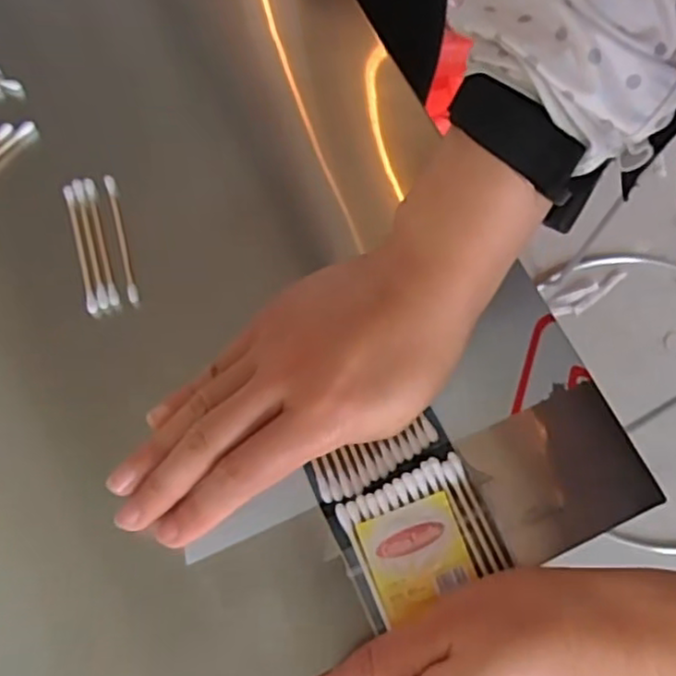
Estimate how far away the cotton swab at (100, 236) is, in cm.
32.0
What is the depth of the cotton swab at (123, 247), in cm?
32.0
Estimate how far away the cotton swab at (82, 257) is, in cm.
31.7
